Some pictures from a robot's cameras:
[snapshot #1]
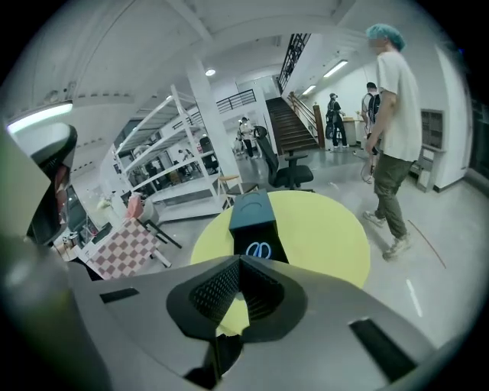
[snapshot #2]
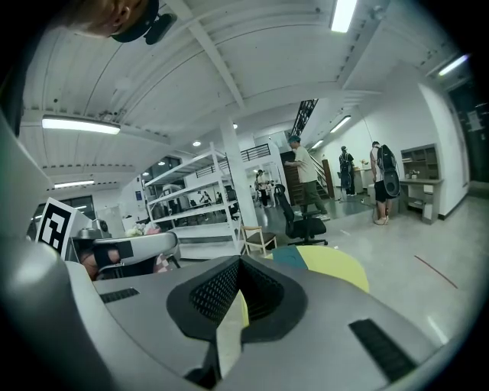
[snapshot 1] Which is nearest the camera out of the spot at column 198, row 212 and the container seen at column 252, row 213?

The container seen at column 252, row 213.

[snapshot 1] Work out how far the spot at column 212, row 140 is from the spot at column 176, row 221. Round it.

About 169 cm.

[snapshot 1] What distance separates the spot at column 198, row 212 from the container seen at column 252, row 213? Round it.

~164 cm

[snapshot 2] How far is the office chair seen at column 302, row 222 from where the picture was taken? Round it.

About 163 cm from the camera.

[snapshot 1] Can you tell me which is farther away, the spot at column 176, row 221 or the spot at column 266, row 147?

That's the spot at column 176, row 221.

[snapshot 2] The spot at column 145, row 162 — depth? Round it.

259 cm.

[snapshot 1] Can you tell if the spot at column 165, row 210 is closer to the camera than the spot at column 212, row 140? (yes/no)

no

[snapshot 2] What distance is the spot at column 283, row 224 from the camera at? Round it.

It's roughly 259 cm from the lens.

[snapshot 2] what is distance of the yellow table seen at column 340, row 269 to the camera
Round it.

Roughly 40 cm from the viewpoint.

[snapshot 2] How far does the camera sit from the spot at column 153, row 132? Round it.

Somewhere near 179 cm.

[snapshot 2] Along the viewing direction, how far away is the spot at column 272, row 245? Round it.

I'd estimate 178 cm.

